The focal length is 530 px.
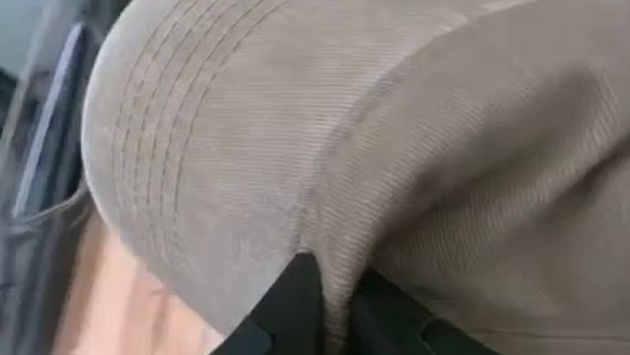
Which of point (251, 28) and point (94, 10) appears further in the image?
point (94, 10)

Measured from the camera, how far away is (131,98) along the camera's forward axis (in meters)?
0.13

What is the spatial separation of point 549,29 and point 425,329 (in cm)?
7.4

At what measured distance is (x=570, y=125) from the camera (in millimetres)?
110

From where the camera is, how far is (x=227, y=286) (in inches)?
4.62

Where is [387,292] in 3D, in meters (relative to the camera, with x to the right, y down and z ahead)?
(0.012, 0.019, 0.085)

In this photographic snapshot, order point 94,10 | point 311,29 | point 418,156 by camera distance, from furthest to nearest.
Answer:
point 94,10, point 311,29, point 418,156

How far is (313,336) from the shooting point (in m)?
0.07

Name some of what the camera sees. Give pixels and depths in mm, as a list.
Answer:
- tan corduroy hat [438,104]: 101 mm

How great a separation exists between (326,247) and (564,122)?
0.06m

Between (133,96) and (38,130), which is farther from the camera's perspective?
(38,130)

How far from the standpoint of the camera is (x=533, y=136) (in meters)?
0.11

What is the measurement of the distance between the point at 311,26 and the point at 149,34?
0.131ft

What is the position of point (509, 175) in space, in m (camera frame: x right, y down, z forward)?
(0.040, 0.000, 0.110)

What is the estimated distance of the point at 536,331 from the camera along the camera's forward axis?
0.12 meters

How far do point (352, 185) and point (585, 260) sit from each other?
60mm

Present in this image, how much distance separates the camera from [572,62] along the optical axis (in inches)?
4.29

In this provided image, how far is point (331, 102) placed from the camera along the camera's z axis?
0.10m
